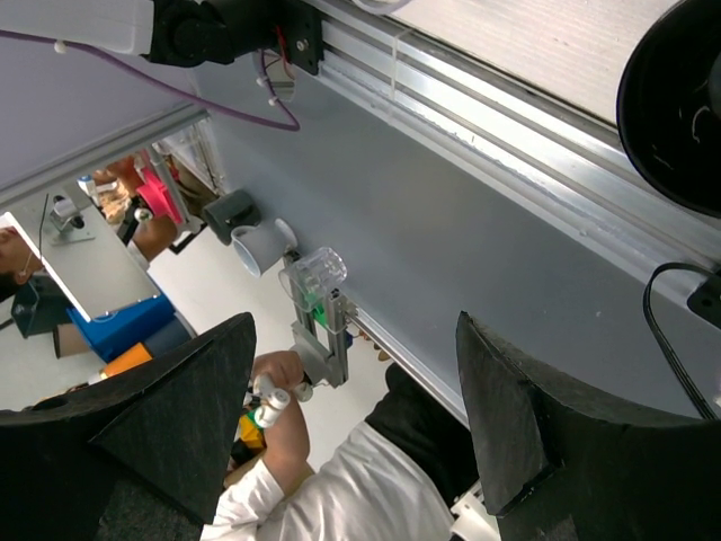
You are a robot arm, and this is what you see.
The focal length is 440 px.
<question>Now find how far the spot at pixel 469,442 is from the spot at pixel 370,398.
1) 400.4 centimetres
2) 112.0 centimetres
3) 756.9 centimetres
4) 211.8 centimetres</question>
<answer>2) 112.0 centimetres</answer>
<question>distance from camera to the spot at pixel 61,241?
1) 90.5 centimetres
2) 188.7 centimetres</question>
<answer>1) 90.5 centimetres</answer>
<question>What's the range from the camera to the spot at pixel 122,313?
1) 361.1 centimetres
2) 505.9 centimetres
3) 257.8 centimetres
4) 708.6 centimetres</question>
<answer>3) 257.8 centimetres</answer>
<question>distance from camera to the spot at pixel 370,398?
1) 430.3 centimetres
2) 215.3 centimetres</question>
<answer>2) 215.3 centimetres</answer>
